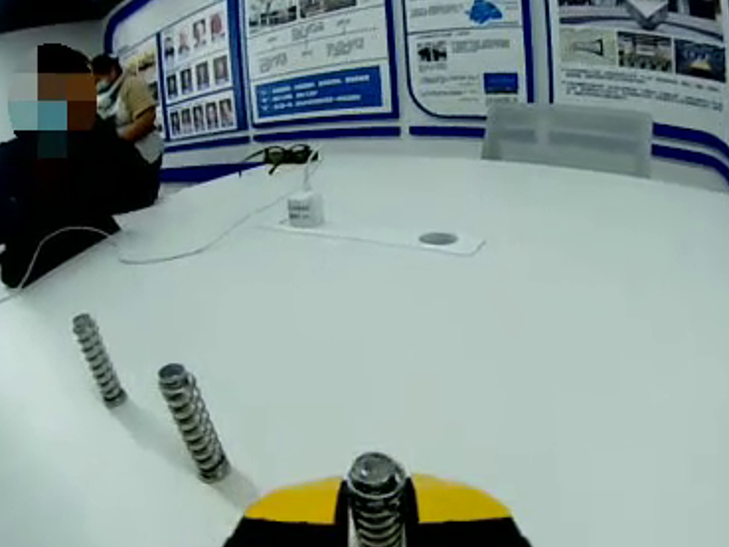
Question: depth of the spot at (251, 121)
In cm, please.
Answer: ~282.0 cm

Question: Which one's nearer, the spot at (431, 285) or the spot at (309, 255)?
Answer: The spot at (431, 285)

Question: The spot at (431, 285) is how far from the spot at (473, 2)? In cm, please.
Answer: ~202.6 cm

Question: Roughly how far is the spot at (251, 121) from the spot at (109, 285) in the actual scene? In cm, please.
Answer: ~273.1 cm

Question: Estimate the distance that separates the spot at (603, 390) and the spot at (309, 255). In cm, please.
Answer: ~30.1 cm

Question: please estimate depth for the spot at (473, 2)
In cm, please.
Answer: ~173.0 cm

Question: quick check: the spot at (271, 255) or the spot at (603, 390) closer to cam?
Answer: The spot at (603, 390)

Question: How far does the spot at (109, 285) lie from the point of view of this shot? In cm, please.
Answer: ~39.2 cm

